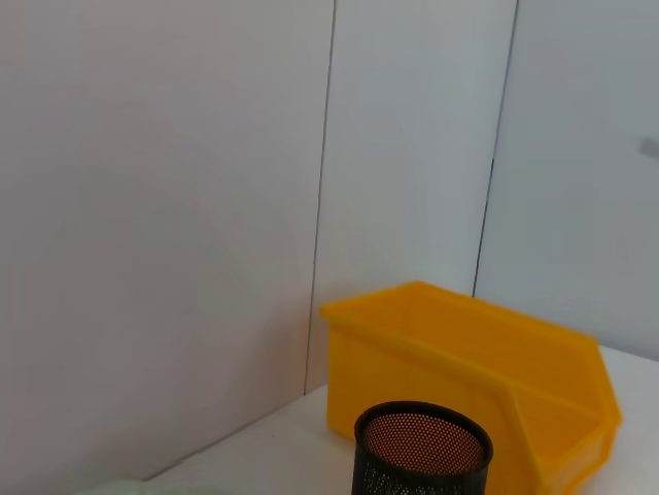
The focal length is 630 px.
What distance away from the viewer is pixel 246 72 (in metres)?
0.477

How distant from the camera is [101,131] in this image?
1.280ft

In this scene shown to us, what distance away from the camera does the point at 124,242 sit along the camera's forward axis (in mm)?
422

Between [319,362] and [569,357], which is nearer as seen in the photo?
[569,357]

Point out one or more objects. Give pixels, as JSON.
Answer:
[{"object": "bin", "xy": [463, 356]}]

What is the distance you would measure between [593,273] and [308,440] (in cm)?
49.1

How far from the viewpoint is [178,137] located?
0.439 meters

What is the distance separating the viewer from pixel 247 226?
516 mm

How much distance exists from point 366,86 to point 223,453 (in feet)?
1.183

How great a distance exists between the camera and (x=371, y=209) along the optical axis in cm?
66.5

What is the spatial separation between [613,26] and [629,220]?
24.3cm

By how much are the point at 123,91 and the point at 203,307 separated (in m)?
0.179

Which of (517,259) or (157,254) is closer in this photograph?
(157,254)

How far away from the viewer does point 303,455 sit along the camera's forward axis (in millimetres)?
534

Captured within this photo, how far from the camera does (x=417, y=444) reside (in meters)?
0.420

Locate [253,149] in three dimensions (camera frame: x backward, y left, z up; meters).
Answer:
(-0.502, 0.055, 0.081)

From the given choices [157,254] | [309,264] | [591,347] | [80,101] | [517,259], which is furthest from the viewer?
[517,259]

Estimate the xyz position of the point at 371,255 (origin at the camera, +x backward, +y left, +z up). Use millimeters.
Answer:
(-685, -53, -5)
